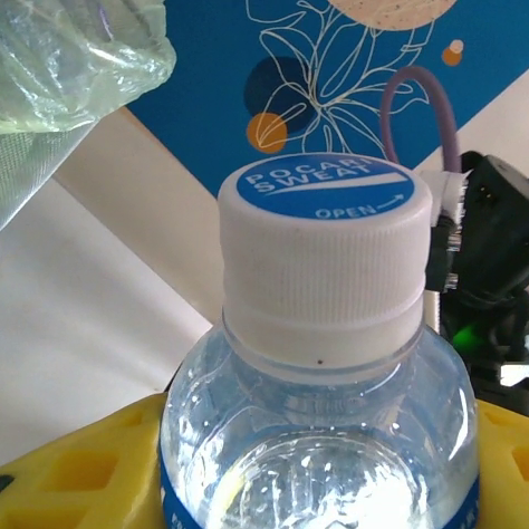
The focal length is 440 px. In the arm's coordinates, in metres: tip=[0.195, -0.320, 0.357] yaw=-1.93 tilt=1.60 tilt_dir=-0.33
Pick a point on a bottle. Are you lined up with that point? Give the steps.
Bottle: pixel (321, 411)
Spot straight below the gripper: (318, 426)
Offset right in the image: about -0.009 m
Offset up in the image: about -0.011 m (measured parallel to the ground, though from here the point appears above the landing spot)
Image right, in the arm's axes = (cos(yaw), sin(yaw)) = (cos(-1.93), sin(-1.93)) = (-0.352, -0.936)
Image up, in the arm's axes = (-sin(yaw), cos(yaw)) = (0.936, -0.352)
Move = offset right * image right + offset up * image up = -0.009 * (-0.352, -0.936) + (-0.011) * (0.936, -0.352) = (-0.007, 0.012) m
Target = tip + move = (0.195, -0.320) + (-0.007, 0.012) = (0.188, -0.308) m
Length of the move = sqrt((-0.007)^2 + 0.012^2) = 0.014 m
Lined up (within 0.02 m)? 0.014 < 0.02, so yes
